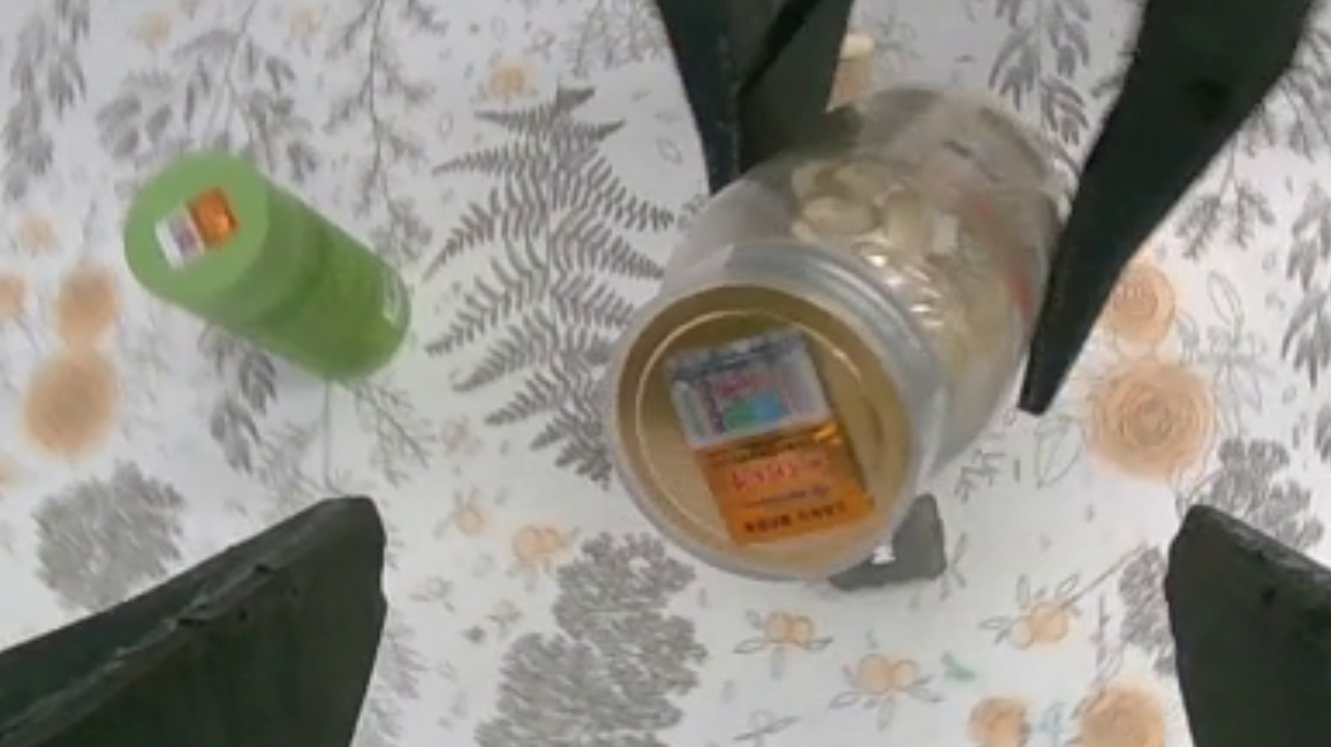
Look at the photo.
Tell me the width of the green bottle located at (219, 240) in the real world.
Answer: 1.9 inches
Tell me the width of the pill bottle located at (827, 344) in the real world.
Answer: 1.9 inches
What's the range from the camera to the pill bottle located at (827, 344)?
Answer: 6.0 inches
